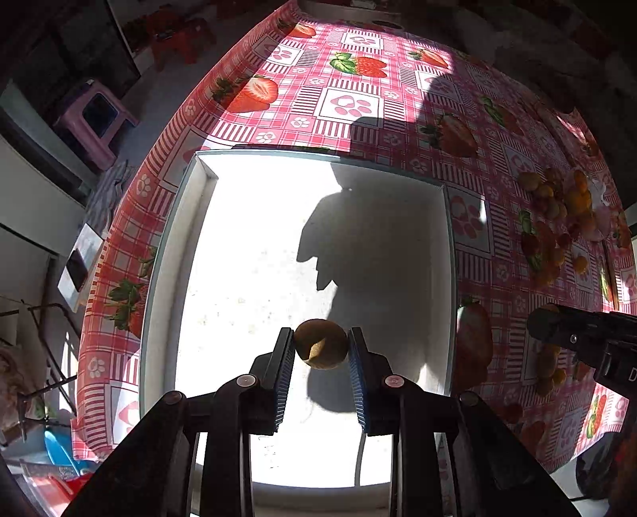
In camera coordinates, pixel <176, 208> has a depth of 16 cm.
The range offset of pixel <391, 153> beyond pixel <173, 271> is 5 cm.
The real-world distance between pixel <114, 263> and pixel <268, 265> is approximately 13 cm.
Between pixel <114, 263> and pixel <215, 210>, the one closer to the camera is pixel <114, 263>.
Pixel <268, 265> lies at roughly 18 cm from the camera.
